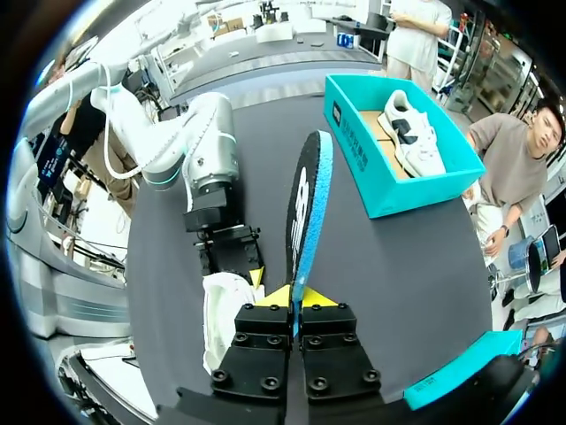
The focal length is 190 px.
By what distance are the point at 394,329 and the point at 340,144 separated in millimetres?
441

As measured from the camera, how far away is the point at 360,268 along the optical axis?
331 mm

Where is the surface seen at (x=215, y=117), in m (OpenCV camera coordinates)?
(-0.151, -0.186, 0.283)

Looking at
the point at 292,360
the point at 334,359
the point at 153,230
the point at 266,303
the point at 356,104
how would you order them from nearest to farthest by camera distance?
the point at 334,359, the point at 266,303, the point at 292,360, the point at 153,230, the point at 356,104

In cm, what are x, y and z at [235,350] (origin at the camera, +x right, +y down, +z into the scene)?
(-2.6, 5.6, 6.1)

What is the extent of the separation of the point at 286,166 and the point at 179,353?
51.4 cm

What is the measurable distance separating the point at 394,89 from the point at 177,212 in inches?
28.69

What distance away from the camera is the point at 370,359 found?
0.843 ft

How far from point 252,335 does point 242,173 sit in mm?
413

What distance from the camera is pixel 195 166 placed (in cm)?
27.4

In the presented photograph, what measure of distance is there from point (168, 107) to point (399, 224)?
1986 mm

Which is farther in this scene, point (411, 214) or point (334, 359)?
point (411, 214)

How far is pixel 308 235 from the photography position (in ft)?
0.260

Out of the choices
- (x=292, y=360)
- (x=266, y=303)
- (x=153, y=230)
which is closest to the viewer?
(x=266, y=303)

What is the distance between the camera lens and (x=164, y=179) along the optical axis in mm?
312

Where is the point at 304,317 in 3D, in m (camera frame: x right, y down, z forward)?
(0.004, 0.047, 0.079)

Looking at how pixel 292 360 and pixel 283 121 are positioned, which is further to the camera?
pixel 283 121

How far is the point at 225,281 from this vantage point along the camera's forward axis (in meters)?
0.239

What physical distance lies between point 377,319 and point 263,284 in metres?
0.227

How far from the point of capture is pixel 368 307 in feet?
0.988

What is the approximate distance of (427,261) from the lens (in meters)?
0.322

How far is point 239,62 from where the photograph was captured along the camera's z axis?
0.816 m

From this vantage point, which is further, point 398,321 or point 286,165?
point 286,165
